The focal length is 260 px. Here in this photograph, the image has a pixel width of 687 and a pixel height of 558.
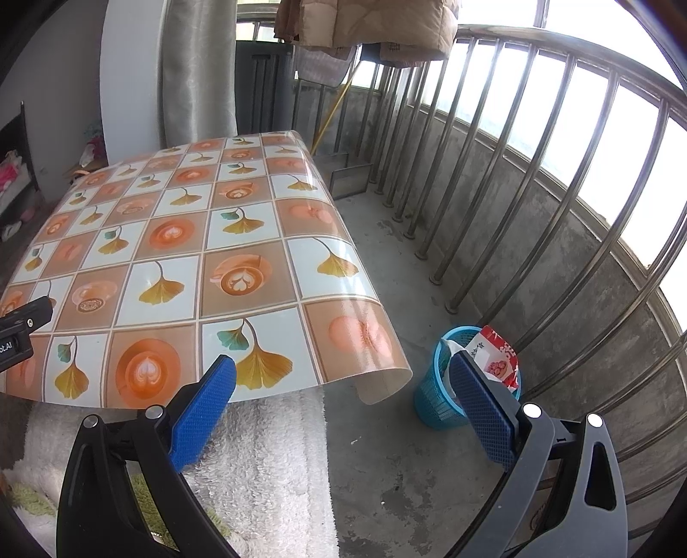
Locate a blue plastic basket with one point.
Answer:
(434, 399)

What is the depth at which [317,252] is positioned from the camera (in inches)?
11.57

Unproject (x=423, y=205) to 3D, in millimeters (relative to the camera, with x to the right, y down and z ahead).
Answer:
(374, -354, 1128)

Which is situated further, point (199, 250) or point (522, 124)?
point (522, 124)

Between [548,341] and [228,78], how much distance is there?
1417mm

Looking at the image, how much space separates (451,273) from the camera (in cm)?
107.7

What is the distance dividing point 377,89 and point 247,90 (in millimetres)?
974

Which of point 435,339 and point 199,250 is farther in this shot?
point 435,339

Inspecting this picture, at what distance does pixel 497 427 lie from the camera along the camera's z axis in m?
0.062

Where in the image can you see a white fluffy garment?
(266, 464)

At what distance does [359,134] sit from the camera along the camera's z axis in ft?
5.222

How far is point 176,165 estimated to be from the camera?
44.8cm

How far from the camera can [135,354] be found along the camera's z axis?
0.569ft

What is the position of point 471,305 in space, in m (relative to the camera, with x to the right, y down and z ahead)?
(0.530, 0.091, 0.986)

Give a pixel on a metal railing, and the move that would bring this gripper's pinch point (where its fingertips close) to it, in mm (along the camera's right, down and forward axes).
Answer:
[520,192], offset (507, -295, 462)

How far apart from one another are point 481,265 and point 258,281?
2.521 feet

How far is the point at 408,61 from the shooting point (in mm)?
677

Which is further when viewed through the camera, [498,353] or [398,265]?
[398,265]

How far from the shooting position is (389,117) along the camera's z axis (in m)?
1.318

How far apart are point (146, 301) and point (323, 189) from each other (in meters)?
0.336
